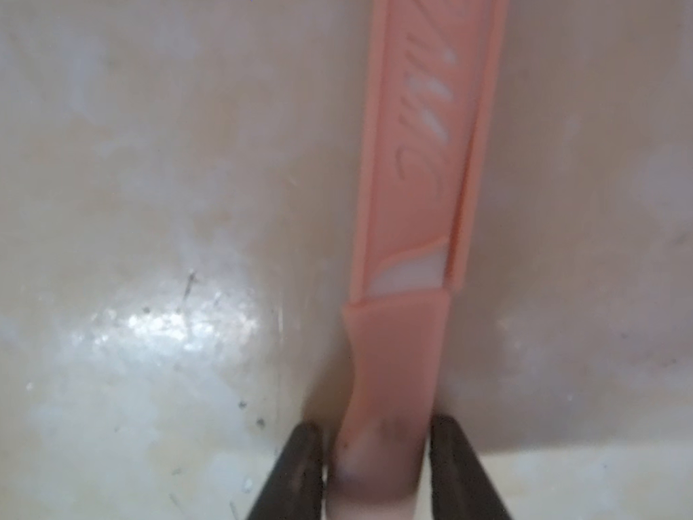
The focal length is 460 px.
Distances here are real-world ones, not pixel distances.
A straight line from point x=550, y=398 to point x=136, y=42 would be 10 cm long.
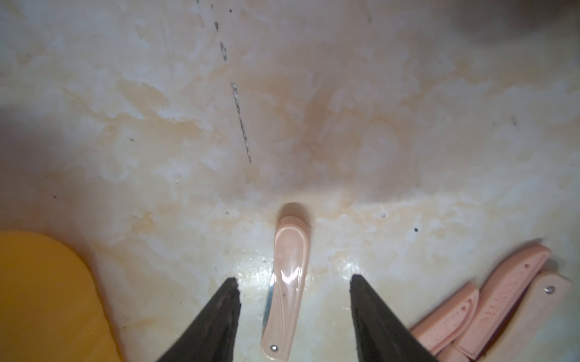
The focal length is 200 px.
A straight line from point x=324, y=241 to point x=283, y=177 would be 5 cm long.
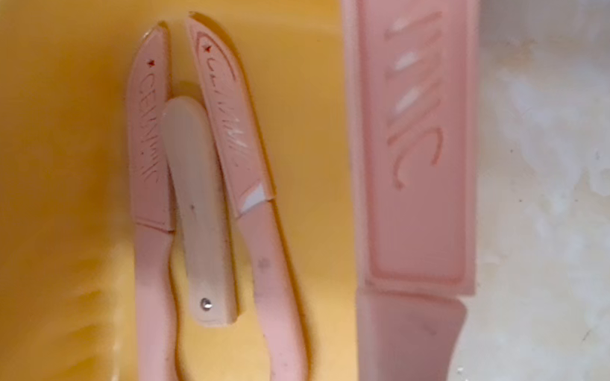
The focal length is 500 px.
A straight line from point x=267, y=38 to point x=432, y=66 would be 18 cm long.
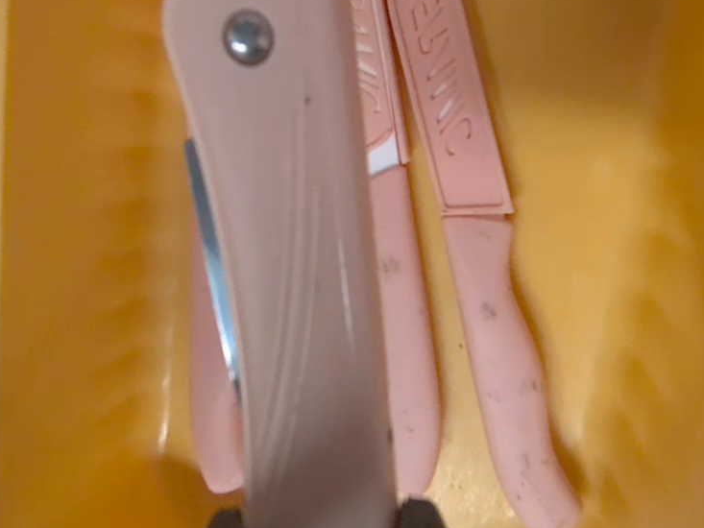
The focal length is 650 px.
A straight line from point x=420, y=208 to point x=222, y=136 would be 12 cm long.
